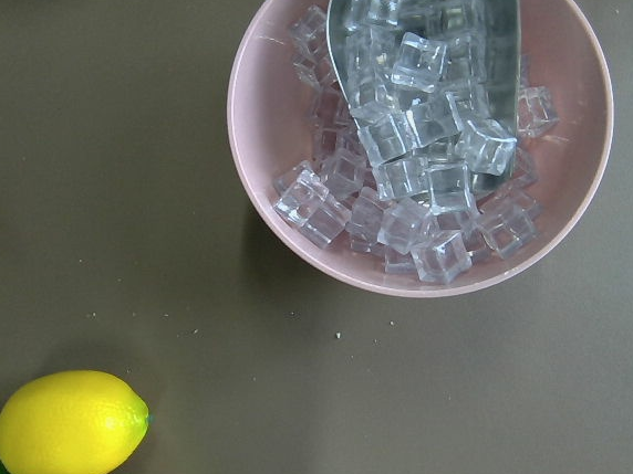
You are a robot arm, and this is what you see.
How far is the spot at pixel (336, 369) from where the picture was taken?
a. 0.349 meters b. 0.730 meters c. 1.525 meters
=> a.
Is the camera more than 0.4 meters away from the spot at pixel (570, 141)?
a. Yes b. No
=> b.
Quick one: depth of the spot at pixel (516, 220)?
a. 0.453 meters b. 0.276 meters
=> b.
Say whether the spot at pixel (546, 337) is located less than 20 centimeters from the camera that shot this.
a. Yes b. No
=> b.
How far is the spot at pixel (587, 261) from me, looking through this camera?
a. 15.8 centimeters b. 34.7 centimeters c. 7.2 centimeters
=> b.
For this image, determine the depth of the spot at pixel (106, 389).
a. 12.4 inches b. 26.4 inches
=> a.
